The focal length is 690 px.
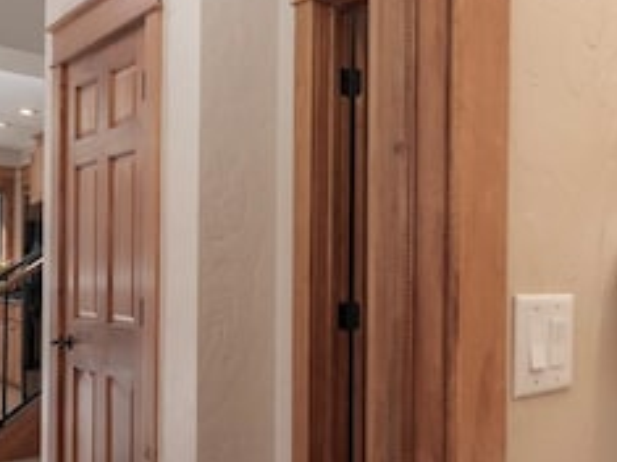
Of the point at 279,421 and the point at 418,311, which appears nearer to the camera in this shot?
the point at 418,311

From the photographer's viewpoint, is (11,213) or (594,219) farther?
(11,213)

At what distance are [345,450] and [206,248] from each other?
762mm

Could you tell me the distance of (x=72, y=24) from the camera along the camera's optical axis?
2.93 meters

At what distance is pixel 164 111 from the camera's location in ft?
7.67

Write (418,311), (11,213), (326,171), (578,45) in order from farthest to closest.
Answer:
(11,213)
(326,171)
(578,45)
(418,311)

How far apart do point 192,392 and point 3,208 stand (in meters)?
8.06

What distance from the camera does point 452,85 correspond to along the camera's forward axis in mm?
804

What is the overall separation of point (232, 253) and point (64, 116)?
1.20m

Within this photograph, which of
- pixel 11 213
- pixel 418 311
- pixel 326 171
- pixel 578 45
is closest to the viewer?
pixel 418 311

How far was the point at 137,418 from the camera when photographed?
2.46m

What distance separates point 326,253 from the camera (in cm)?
218

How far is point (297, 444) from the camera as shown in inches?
85.1

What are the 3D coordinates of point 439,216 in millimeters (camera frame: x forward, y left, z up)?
(795, -157, 16)

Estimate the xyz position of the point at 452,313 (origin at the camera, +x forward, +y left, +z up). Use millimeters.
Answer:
(790, -172, -97)

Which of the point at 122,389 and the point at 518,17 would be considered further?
the point at 122,389

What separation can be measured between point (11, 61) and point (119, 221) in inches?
145

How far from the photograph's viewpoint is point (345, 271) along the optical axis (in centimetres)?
221

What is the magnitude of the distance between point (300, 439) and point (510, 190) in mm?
1495

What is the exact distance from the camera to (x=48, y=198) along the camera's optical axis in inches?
122

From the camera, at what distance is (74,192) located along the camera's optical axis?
9.74ft

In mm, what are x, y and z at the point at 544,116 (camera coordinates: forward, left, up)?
(911, -325, 156)

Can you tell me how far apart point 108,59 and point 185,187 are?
80cm
